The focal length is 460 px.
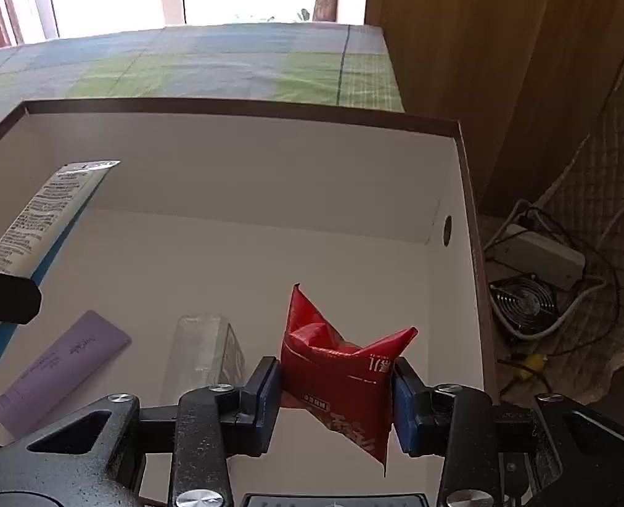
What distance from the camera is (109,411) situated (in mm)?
83

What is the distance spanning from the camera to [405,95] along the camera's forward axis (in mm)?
765

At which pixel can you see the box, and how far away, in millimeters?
(237, 164), 327 millimeters

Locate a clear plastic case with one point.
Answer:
(203,356)

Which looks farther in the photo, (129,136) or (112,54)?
(112,54)

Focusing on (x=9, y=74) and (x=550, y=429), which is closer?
(x=550, y=429)

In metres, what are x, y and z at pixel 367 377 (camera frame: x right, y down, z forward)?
(0.014, 0.032, 0.117)

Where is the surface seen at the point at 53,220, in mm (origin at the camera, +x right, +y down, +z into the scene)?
(-111, -14, 176)

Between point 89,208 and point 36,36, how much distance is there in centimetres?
166.9

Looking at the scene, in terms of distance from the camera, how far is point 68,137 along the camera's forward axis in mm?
326

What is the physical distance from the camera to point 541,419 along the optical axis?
7.7 cm

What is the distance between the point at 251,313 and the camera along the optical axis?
12.51 inches

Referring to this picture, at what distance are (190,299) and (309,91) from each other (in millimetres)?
308

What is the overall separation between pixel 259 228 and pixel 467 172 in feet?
0.59

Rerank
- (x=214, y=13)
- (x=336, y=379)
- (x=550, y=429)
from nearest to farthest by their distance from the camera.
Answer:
1. (x=550, y=429)
2. (x=336, y=379)
3. (x=214, y=13)

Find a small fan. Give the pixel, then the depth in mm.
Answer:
(524, 300), 687 mm

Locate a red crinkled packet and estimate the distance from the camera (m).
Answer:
(342, 374), 0.119 m

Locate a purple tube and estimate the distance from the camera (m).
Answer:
(58, 368), 0.264 m

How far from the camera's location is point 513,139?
82.6 cm

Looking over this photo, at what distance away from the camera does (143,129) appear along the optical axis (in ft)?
1.02

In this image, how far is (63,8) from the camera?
158.7 centimetres

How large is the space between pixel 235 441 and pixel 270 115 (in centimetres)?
23.9
